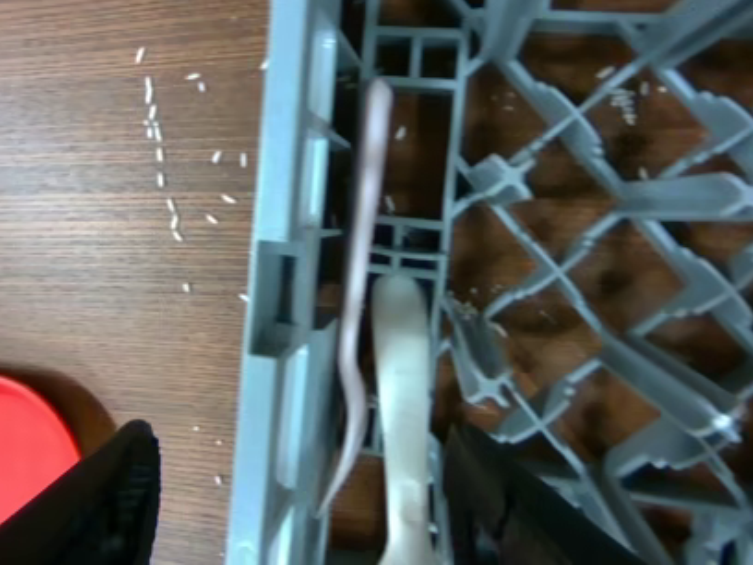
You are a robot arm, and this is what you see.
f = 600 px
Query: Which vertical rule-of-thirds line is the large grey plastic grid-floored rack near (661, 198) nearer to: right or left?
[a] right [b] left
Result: a
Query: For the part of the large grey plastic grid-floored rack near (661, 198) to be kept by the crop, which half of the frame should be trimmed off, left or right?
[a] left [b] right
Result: a
